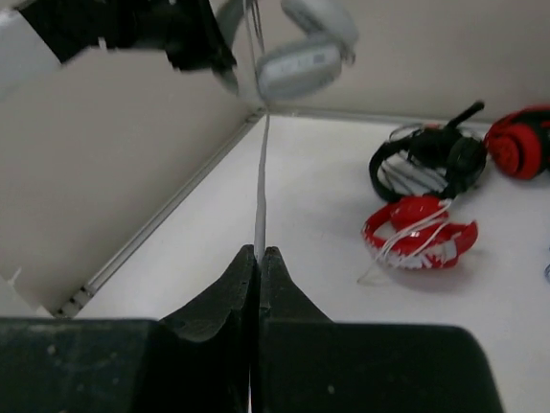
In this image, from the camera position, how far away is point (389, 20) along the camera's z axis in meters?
0.710

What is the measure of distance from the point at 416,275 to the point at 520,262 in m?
0.138

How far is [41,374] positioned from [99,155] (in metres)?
0.851

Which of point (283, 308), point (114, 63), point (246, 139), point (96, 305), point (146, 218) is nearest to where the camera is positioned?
point (283, 308)

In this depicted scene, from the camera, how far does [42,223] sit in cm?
73.5

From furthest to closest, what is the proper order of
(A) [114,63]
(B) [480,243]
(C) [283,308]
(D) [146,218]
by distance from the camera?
1. (D) [146,218]
2. (A) [114,63]
3. (B) [480,243]
4. (C) [283,308]

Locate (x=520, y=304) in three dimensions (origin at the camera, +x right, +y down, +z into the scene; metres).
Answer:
(0.313, 0.124, 0.473)

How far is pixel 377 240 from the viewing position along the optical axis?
1.780ft

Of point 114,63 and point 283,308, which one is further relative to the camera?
point 114,63

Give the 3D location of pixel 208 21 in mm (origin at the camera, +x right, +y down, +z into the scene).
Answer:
(-86, -238, 482)

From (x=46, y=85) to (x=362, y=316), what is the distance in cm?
69.0

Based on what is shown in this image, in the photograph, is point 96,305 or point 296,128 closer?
point 96,305

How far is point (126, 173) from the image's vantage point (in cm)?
85.1

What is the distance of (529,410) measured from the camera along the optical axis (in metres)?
0.397

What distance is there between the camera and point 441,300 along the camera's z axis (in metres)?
0.511

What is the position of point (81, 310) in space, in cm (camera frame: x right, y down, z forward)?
(-37.7, 20.4, 72.8)

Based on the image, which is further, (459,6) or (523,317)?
(459,6)

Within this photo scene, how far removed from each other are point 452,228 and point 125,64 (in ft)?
2.348

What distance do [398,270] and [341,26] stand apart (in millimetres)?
349

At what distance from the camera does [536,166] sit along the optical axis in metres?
0.556

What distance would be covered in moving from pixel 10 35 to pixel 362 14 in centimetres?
61.4

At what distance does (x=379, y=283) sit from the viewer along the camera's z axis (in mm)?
560

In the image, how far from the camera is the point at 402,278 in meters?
0.553
